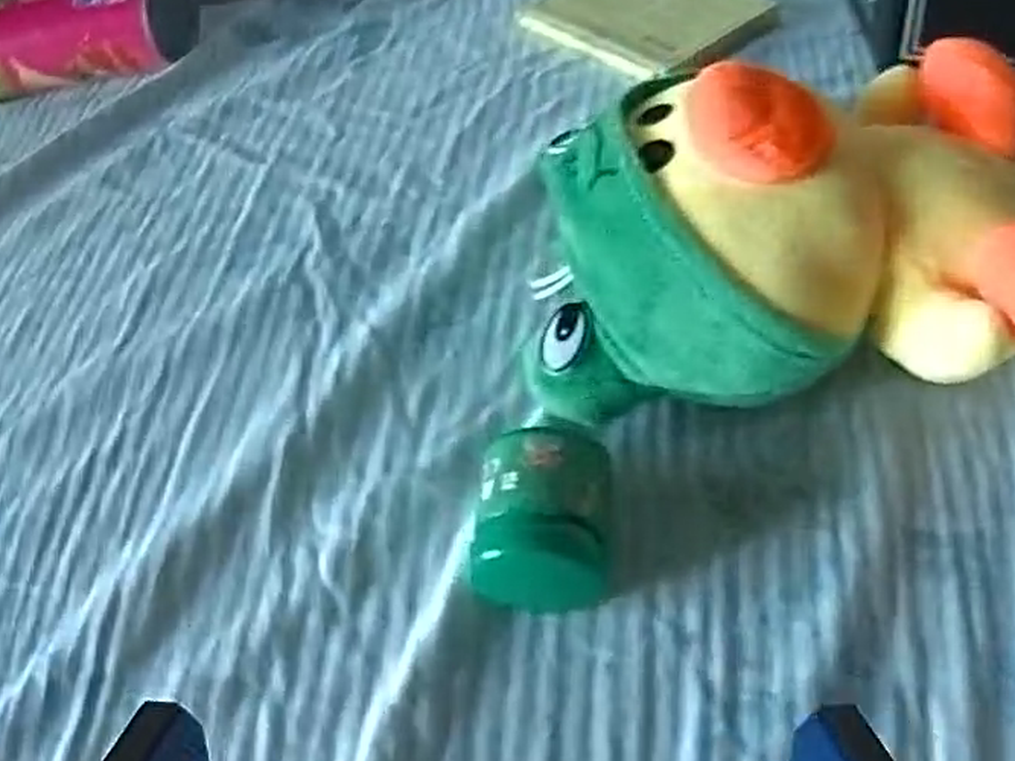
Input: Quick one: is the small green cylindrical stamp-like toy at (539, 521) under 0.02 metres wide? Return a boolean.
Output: false
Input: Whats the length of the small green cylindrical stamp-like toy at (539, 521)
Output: 5.3 centimetres or so.
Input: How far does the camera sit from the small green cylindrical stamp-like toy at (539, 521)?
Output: The camera is 25.2 centimetres from the small green cylindrical stamp-like toy at (539, 521).
